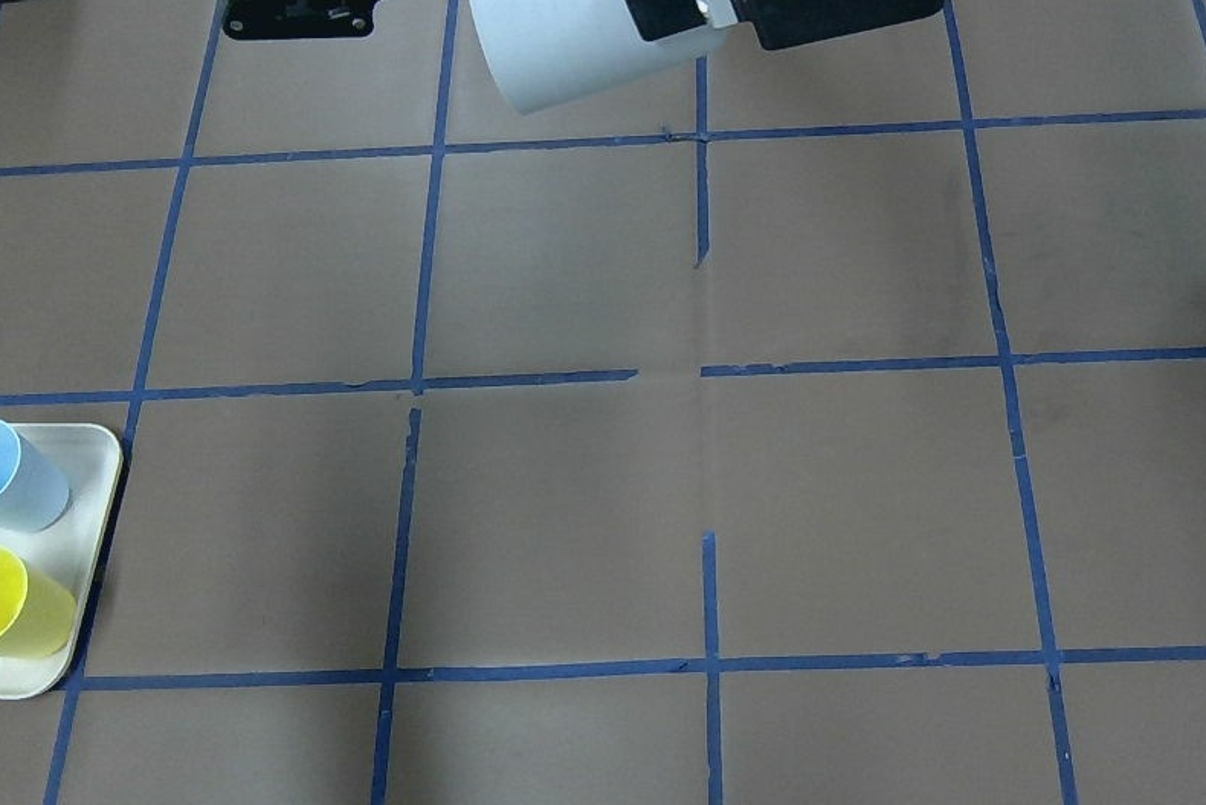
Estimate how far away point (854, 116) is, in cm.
98.4
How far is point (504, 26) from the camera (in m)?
0.372
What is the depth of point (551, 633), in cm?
80.0
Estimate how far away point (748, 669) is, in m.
0.781
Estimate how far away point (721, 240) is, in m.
0.937
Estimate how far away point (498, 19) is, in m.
0.371
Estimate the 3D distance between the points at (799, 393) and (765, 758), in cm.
28.5
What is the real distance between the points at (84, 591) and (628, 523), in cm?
42.6
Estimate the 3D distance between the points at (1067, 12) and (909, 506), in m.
0.525
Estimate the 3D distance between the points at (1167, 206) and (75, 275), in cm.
96.7
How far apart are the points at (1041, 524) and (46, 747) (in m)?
0.763
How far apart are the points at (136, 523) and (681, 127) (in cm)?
57.7
